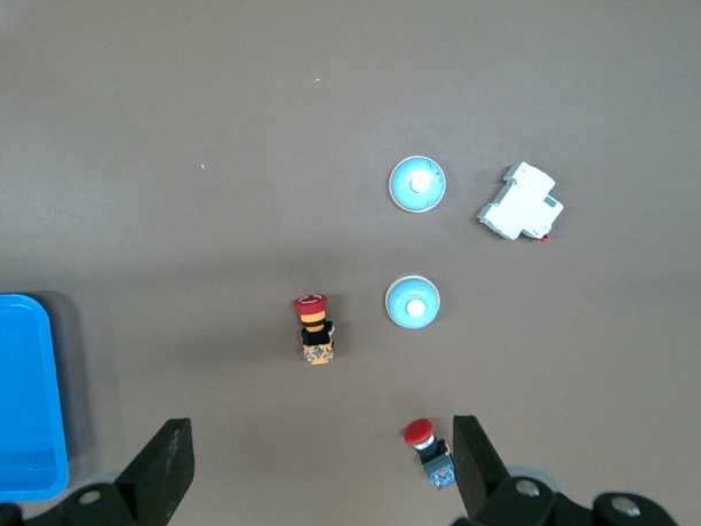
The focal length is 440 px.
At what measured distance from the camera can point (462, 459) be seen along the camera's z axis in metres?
0.136

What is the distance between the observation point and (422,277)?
524mm

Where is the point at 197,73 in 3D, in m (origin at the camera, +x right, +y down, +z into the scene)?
(-0.176, -0.218, 0.506)

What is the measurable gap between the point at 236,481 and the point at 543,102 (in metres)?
0.599

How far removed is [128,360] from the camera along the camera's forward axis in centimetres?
55.4

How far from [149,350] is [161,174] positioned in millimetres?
218

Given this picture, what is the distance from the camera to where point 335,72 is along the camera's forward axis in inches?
19.77

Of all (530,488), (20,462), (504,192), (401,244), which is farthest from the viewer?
(20,462)

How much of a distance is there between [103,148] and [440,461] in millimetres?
548

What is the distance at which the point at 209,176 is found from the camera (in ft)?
1.710

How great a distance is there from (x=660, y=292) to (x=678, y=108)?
21.2 centimetres

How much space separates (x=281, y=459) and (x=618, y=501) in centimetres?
53.0

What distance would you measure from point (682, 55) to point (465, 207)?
11.30 inches

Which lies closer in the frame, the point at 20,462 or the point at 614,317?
the point at 614,317

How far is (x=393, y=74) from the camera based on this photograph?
501 mm

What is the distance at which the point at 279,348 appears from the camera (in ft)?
1.792

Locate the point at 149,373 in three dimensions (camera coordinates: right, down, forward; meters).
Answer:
(-0.254, 0.139, 0.555)

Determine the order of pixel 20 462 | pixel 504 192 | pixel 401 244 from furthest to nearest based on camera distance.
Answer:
pixel 20 462
pixel 401 244
pixel 504 192

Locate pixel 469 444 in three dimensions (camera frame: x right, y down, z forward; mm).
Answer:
(34, 52, 127)

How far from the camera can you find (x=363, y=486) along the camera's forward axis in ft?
1.860

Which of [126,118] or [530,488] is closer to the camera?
[530,488]

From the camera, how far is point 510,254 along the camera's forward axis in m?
0.523

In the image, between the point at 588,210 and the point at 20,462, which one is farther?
the point at 20,462
